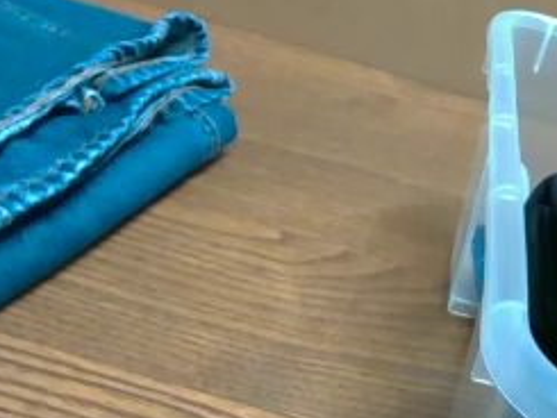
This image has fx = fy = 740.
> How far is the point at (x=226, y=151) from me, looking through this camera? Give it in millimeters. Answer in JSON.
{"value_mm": 472}
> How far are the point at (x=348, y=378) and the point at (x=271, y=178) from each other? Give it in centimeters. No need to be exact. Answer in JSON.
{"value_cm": 16}
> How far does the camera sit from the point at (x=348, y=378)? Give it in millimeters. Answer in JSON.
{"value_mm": 326}
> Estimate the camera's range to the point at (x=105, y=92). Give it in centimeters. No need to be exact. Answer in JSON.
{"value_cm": 41}
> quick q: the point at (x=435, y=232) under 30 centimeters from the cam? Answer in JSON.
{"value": false}
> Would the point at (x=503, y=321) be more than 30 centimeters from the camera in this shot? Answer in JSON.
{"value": false}
